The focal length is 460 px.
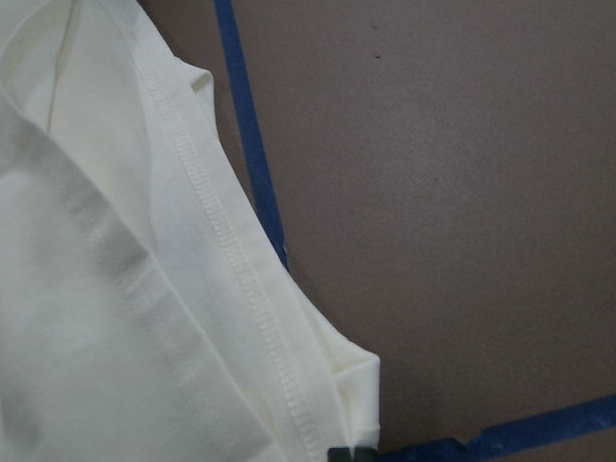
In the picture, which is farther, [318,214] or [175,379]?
[318,214]

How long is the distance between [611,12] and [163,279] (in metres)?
0.264

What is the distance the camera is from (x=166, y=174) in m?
0.225

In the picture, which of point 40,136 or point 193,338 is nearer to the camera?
point 193,338

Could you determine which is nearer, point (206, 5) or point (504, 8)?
point (504, 8)

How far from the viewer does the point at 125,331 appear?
0.192 metres

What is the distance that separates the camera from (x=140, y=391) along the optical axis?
179mm

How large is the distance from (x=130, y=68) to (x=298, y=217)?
13.5 cm

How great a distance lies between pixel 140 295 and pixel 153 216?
0.126 feet

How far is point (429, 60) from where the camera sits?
23.8cm

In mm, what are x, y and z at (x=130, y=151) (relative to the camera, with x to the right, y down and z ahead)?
(-90, -40, 234)

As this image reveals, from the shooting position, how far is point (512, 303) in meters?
0.184

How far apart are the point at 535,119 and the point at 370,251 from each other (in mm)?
104

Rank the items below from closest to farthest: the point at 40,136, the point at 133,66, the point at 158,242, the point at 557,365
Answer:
1. the point at 557,365
2. the point at 158,242
3. the point at 40,136
4. the point at 133,66

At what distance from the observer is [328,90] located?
0.237m

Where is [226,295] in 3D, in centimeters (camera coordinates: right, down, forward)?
(-3.4, 2.7, 19.3)

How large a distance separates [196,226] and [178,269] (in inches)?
0.85

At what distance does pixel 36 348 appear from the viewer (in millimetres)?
190

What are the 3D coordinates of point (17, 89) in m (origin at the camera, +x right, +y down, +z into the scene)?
(-0.156, -0.076, 0.247)

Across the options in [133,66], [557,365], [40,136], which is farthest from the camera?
[133,66]

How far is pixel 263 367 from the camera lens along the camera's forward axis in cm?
17.8

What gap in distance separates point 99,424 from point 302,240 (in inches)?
4.21

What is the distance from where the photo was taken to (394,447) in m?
0.168
